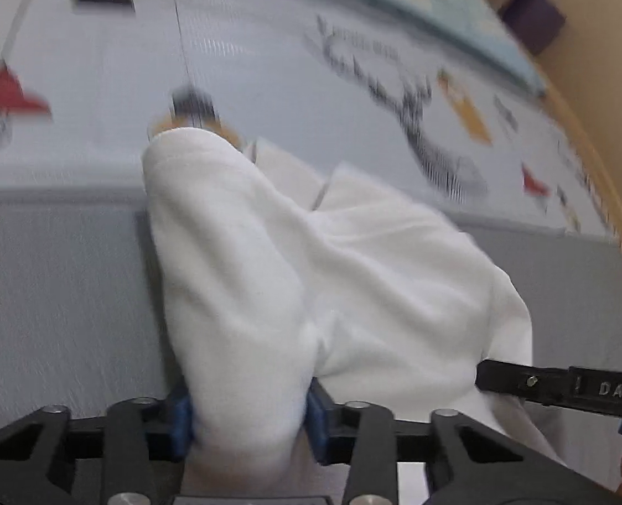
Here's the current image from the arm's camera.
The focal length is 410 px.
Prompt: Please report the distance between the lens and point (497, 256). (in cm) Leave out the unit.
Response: 36.2

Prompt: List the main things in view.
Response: white cloth, black gripper, patterned white covering, grey surface

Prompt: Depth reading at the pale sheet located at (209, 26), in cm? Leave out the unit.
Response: 31.3

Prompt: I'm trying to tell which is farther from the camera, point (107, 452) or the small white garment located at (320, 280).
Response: small white garment located at (320, 280)

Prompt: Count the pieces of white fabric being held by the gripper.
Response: There is one piece of white fabric in the gripper.

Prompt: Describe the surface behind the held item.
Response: a grey surface beside a white covering with printed pictures

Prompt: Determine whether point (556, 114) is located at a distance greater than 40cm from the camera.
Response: Yes.

